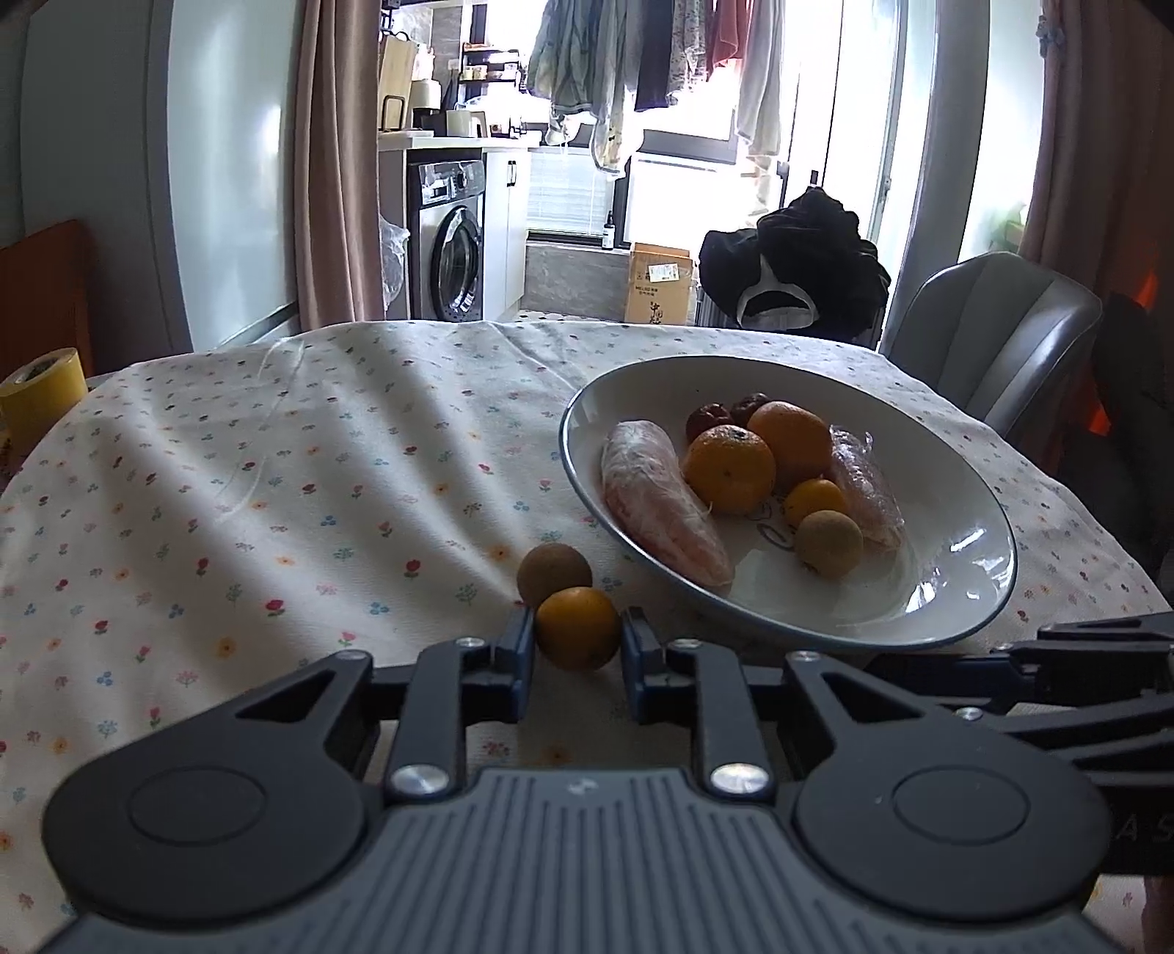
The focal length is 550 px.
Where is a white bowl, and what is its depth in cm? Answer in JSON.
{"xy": [927, 594], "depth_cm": 19.3}
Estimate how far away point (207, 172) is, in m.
0.612
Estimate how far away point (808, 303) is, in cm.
105.8
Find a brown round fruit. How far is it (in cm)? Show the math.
Position in the image: (552, 568)
Opposite edges: (517, 585), (584, 557)
Size in pixels = √((584 − 517)² + (585 − 557)²) = 73 px
Real size ≈ 2.3 cm
Depth = focal length × real size ÷ size in pixels = 550 × 2.3 ÷ 73 = 17.3 cm
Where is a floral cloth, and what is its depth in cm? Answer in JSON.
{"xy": [226, 518], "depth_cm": 19.6}
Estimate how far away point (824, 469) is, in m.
0.233
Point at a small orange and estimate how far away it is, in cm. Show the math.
Position in the image: (727, 468)
Opposite edges: (702, 433), (760, 503)
Size in pixels = √((760 − 702)² + (503 − 433)²) = 91 px
Real size ≈ 3.7 cm
Depth = focal length × real size ÷ size in pixels = 550 × 3.7 ÷ 91 = 22.4 cm
